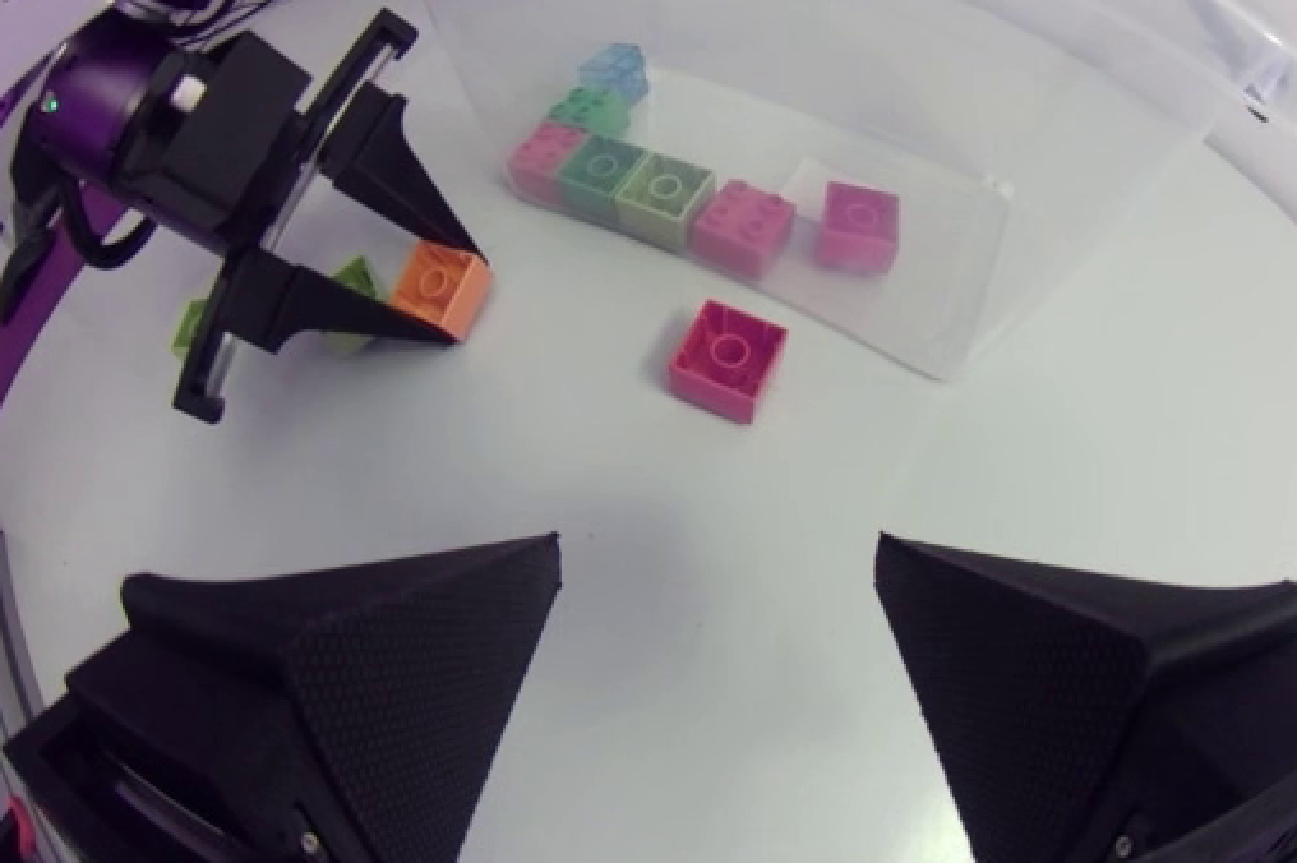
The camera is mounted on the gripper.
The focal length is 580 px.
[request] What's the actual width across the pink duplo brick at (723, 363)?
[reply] 0.033 m.
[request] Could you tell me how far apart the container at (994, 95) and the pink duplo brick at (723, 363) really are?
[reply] 0.125 m.
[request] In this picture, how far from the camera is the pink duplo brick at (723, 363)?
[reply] 0.202 m.
